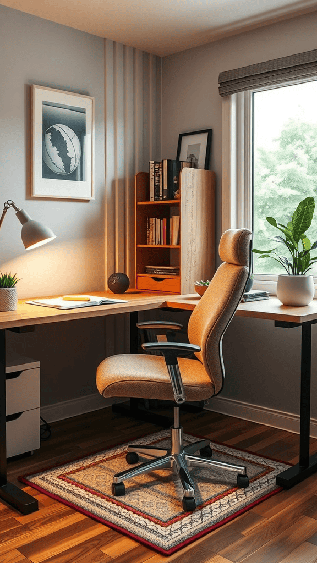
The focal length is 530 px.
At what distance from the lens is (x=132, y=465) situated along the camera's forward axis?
258 centimetres

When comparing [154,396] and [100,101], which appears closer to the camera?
[154,396]

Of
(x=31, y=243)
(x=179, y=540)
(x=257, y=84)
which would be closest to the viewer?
(x=179, y=540)

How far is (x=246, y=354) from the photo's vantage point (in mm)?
3357

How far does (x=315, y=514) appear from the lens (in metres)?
2.16

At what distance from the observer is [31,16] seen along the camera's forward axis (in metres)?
3.02

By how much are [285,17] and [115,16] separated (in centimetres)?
96

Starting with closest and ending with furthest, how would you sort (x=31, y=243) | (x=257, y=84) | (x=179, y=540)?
(x=179, y=540)
(x=31, y=243)
(x=257, y=84)

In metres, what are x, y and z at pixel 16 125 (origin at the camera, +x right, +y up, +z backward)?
(-0.79, 0.87, -2.98)

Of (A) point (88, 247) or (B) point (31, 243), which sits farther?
(A) point (88, 247)

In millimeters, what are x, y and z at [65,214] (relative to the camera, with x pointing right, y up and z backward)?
(-568, 411, -3256)

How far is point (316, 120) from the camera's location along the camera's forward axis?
3.02 metres

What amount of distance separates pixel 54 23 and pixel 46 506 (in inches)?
103

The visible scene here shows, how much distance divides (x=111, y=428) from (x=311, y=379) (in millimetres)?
1194

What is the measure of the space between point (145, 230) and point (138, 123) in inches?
28.7

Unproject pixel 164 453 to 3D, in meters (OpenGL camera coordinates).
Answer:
(0.03, -0.79, -2.44)

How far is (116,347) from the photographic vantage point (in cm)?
362

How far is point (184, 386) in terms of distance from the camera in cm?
221

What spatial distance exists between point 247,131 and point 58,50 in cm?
124

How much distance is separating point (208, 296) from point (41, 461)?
118 cm

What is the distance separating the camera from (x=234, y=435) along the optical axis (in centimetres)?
305

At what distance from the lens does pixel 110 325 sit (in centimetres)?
358
